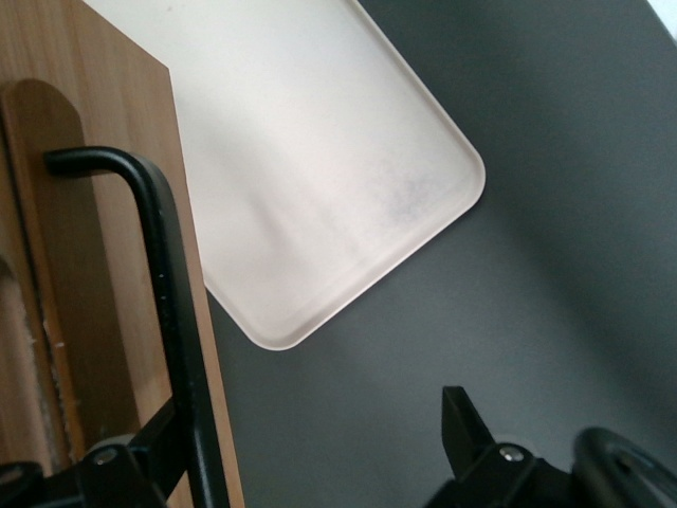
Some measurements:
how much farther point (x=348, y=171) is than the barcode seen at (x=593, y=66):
Not in view
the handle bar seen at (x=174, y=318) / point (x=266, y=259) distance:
27.0 cm
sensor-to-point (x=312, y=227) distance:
38.0 cm
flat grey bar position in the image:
Flat grey bar not visible
